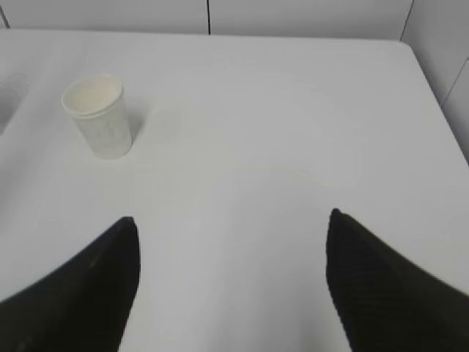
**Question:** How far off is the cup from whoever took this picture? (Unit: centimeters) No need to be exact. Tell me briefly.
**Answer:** 43 centimeters, roughly.

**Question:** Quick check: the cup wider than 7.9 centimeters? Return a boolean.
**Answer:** False

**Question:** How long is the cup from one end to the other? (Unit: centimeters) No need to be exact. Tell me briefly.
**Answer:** Maybe 11 centimeters.

